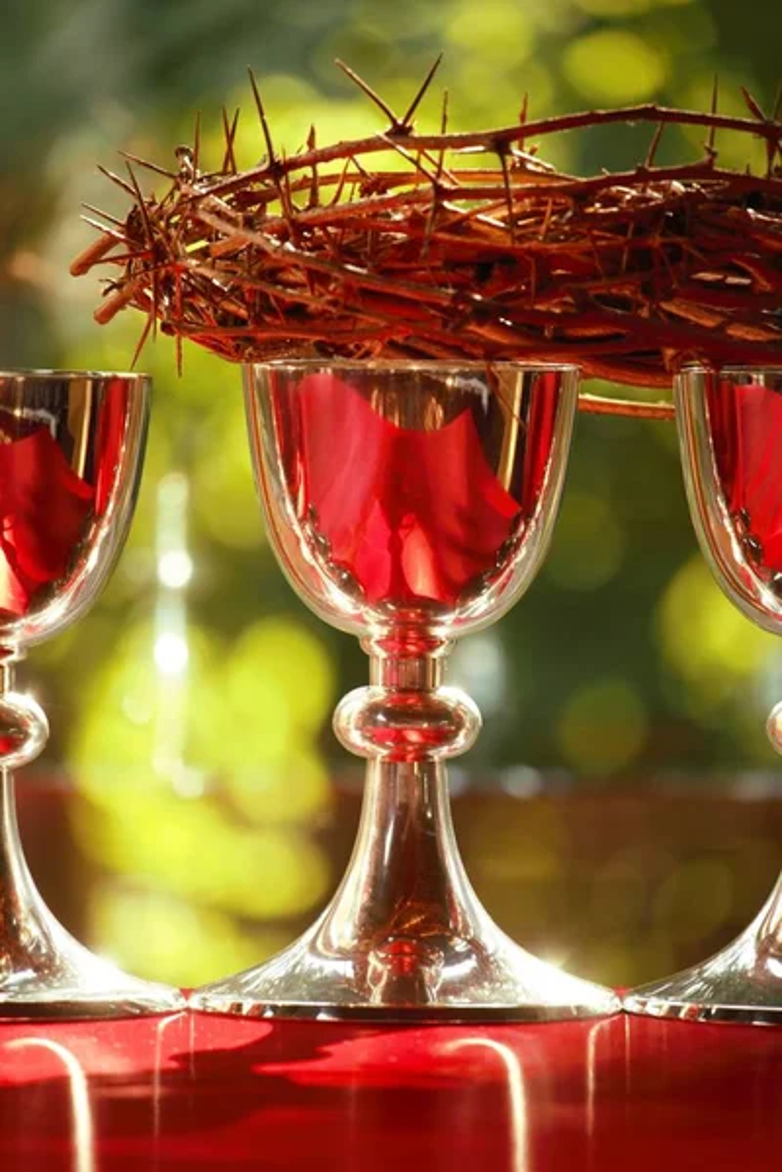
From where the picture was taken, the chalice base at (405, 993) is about 32.8 inches away.
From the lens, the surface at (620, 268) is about 31.6 inches away.
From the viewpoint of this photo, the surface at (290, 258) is 31.7 inches away.
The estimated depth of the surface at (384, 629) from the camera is 33.8 inches.
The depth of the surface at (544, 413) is 33.0 inches.
